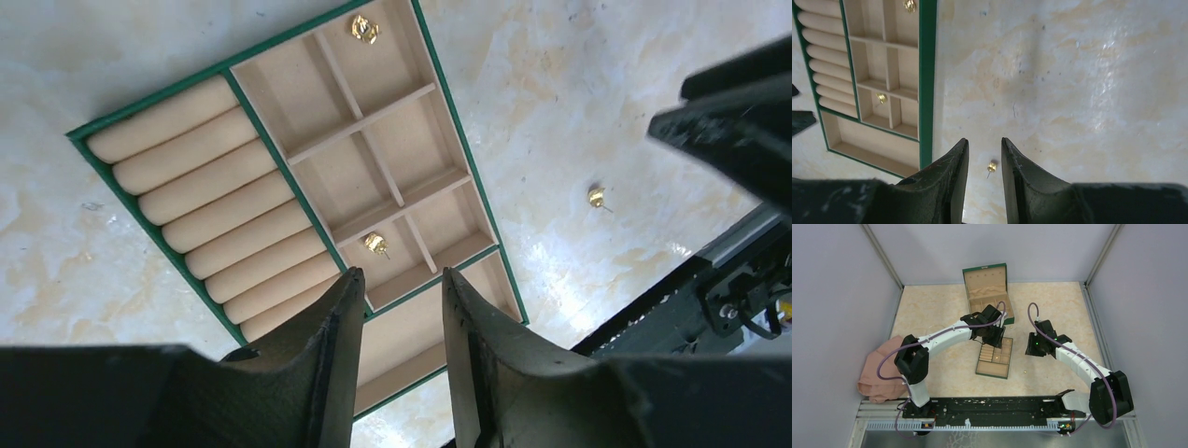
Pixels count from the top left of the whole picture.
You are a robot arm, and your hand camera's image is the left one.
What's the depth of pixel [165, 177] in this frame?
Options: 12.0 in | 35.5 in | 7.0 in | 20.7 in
7.0 in
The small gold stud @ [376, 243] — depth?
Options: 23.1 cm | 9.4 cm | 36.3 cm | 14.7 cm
23.1 cm
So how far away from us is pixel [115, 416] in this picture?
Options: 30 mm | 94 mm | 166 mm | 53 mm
30 mm
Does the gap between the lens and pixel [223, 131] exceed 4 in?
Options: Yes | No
Yes
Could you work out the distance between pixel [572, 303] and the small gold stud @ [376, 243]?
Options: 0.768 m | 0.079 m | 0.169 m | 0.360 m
0.169 m
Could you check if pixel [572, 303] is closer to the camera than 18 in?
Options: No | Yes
Yes
